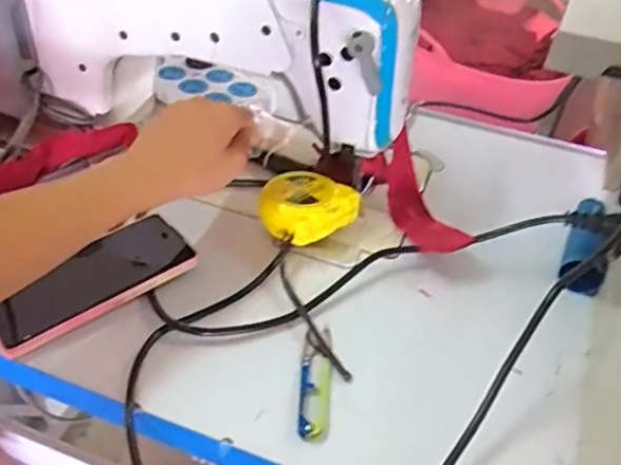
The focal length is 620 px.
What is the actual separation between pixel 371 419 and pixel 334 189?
0.216 metres

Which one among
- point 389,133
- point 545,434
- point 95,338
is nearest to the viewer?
point 545,434

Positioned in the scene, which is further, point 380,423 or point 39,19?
point 39,19

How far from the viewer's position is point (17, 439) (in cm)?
94.2

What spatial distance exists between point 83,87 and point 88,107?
0.066 feet

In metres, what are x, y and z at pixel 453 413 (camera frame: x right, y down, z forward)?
(0.106, 0.134, 0.456)

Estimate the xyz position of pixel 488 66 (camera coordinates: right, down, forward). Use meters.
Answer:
(0.367, -0.344, 1.270)

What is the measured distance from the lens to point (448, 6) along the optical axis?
1.361 m

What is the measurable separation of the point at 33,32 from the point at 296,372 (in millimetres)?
411

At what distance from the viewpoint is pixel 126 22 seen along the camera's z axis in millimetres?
554

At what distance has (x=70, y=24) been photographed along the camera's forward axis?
57.6 centimetres

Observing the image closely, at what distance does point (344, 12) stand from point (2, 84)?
360 millimetres

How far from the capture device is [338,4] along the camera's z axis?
1.560 feet

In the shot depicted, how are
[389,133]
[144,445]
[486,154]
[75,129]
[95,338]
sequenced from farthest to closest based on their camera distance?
[144,445] > [486,154] > [75,129] > [389,133] > [95,338]

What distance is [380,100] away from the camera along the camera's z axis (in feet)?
1.715

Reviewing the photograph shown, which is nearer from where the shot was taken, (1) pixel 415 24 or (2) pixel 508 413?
(2) pixel 508 413

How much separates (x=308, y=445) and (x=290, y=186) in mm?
231

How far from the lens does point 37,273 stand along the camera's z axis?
40.3 cm

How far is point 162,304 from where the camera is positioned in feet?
1.673

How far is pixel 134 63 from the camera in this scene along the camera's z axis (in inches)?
25.02

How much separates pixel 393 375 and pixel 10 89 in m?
0.465

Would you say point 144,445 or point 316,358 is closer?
point 316,358

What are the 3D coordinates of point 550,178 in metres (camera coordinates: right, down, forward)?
(0.259, -0.059, 0.665)
